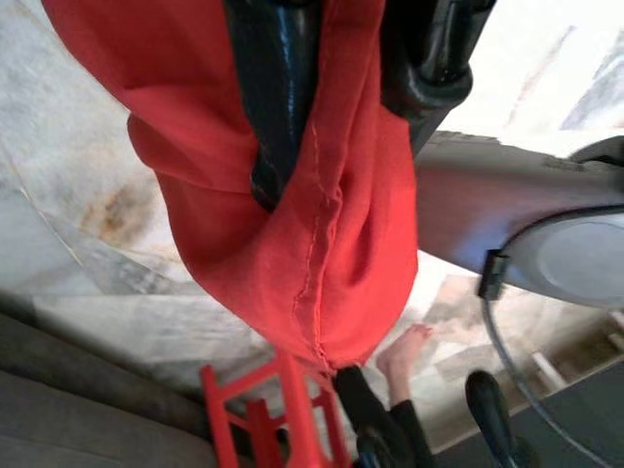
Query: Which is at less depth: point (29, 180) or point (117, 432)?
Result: point (29, 180)
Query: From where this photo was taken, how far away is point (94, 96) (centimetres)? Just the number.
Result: 67.1
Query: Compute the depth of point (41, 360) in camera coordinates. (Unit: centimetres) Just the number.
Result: 81.9
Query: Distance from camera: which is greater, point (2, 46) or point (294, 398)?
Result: point (294, 398)
